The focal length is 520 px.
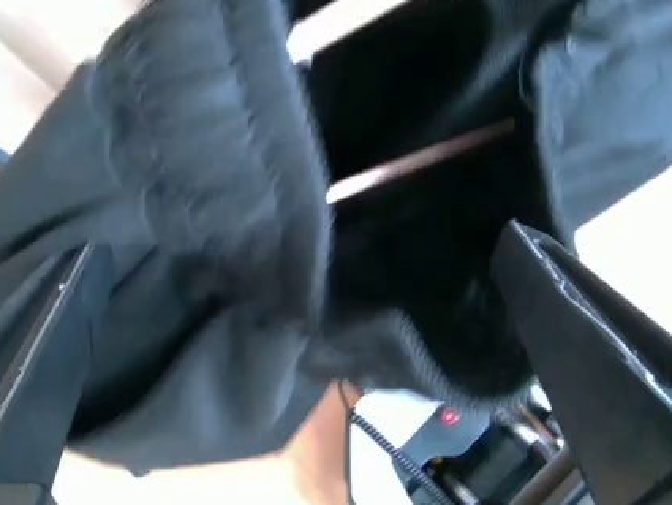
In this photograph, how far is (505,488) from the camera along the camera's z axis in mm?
939

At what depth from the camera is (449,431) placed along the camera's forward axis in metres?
0.94

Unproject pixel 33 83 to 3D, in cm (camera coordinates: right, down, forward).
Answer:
(-44.1, -24.8, 70.2)

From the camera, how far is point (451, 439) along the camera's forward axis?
94.3 cm

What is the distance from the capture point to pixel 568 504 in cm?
35.2

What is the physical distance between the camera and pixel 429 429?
0.94 m

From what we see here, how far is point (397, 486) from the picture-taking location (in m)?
0.90

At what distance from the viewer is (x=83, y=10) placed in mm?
675

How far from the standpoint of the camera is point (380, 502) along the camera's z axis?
89.5 cm

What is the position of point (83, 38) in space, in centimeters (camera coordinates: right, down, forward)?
(-36.2, -30.6, 69.8)

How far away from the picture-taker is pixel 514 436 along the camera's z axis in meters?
0.96

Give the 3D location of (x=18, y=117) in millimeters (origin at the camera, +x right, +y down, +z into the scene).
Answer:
(-451, -192, 679)

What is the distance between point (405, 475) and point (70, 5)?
90.4 centimetres
